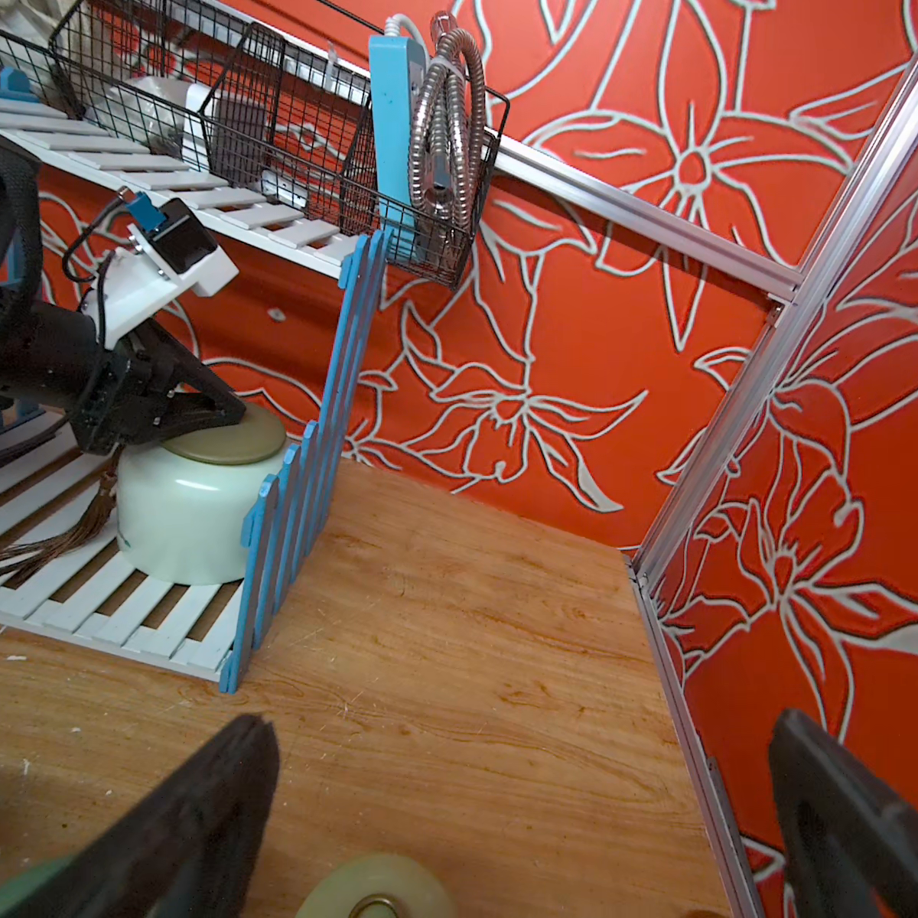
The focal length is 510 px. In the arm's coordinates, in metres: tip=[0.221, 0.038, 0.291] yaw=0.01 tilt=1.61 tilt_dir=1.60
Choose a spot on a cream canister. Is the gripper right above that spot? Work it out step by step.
Cream canister: at (188, 518)
Where the gripper would land: below the image
Error right in the image ≈ -0.192 m
Error up in the image ≈ 0.263 m
Image right, in the arm's axes = (cos(yaw), sin(yaw)) = (cos(0.01), sin(0.01)) = (1.000, 0.010)
Image up, in the arm's axes = (-sin(yaw), cos(yaw)) = (-0.010, 1.000)
Move = error right × image right + error up × image up = -0.192 × (1.000, 0.010) + 0.263 × (-0.010, 1.000) = (-0.195, 0.261) m
New position = tip + move = (0.221, 0.038) + (-0.195, 0.261) = (0.026, 0.299) m
Length of the move = √((-0.195)² + 0.261²) = 0.326 m
Lined up (within 0.02 m)? 0.326 ≥ 0.02, so no
